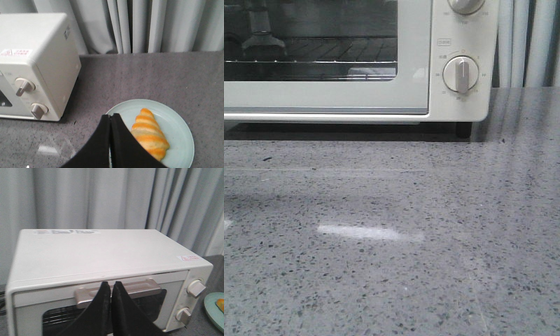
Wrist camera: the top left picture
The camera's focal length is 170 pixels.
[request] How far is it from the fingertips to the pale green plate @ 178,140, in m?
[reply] 0.309
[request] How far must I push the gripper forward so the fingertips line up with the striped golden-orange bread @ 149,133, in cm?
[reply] 18.3
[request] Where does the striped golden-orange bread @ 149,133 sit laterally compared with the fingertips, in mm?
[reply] 73 right
